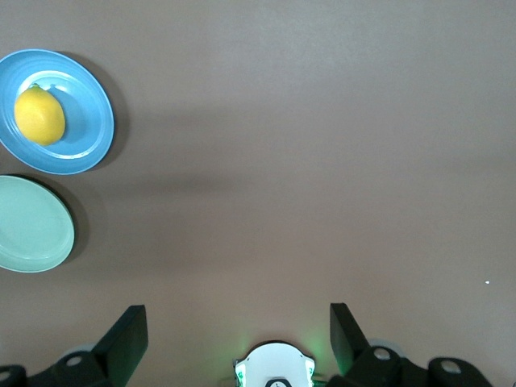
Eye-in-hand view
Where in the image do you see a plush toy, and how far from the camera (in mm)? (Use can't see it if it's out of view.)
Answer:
can't see it
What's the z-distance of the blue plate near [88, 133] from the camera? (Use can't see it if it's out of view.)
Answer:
approximately 524 millimetres
